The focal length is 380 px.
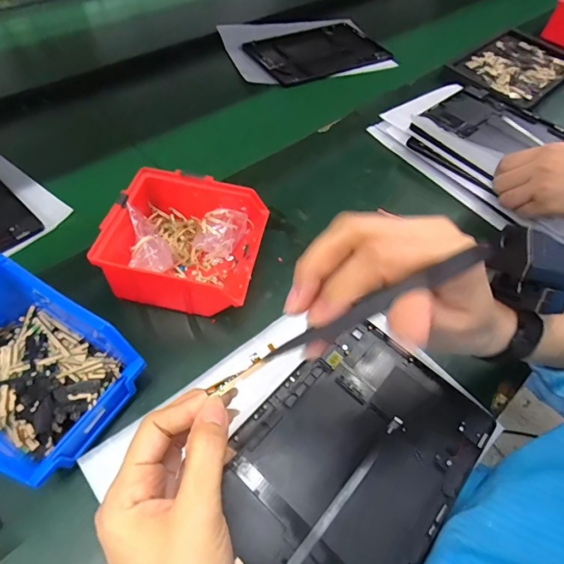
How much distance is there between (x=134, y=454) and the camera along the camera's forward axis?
190 millimetres

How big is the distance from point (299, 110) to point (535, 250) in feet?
1.650

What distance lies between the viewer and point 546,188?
0.396 m

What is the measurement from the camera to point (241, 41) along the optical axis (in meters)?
0.692

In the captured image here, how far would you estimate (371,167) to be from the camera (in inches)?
20.16

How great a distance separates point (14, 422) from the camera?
0.279m

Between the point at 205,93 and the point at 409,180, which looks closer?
the point at 409,180

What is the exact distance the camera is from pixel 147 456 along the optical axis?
7.55 inches

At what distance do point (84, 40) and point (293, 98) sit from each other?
0.625 meters

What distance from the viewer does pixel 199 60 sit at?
0.669 meters

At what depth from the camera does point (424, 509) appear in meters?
0.289

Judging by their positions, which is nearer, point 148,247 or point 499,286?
point 499,286

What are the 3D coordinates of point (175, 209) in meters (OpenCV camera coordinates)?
(-0.114, -0.078, 0.414)

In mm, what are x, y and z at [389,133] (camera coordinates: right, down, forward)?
(152, -210, 541)

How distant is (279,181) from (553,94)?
1.699ft

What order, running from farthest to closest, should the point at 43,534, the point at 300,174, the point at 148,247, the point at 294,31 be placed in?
the point at 294,31 → the point at 300,174 → the point at 148,247 → the point at 43,534

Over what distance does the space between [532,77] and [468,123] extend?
9.37 inches

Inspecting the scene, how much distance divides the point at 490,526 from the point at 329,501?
108 mm

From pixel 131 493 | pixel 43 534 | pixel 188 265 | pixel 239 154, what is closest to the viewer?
pixel 131 493

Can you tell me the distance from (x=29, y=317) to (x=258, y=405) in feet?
0.713

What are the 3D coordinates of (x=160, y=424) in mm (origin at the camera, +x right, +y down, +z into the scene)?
(-64, 75, 201)

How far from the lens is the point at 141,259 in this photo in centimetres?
35.7

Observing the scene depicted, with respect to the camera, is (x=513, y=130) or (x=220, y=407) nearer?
(x=220, y=407)
